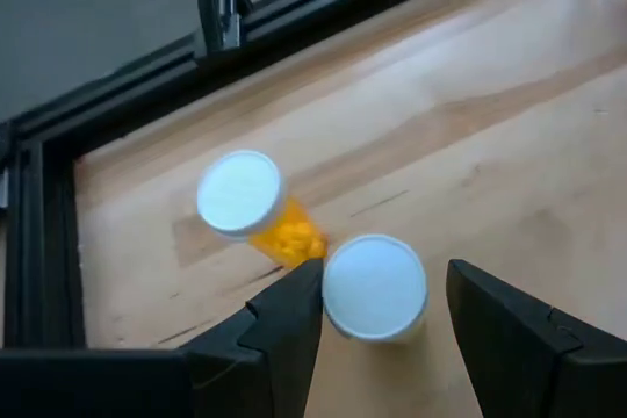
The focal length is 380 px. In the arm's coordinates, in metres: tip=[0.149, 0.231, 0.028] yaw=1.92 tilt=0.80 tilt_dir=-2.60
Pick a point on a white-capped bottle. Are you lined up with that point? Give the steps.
White-capped bottle: at (374, 287)
Where the gripper would land if lowered vertically: (392, 277)
Error right in the image: about -0.002 m
Error up in the image: about -0.006 m
Image right, in the arm's axes = (cos(yaw), sin(yaw)) = (cos(1.92), sin(1.92)) = (-0.342, 0.940)
Image up, in the arm's axes = (-sin(yaw), cos(yaw)) = (-0.940, -0.342)
Move = error right * image right + error up * image up = -0.002 * (-0.342, 0.940) + (-0.006) * (-0.940, -0.342) = (0.006, 0.000) m
Target = tip + move = (0.149, 0.231) + (0.006, 0.000) = (0.155, 0.231) m
Length of the move = sqrt(0.006^2 + 0.000^2) = 0.006 m
Lined up (within 0.02 m)? 0.006 < 0.02, so yes
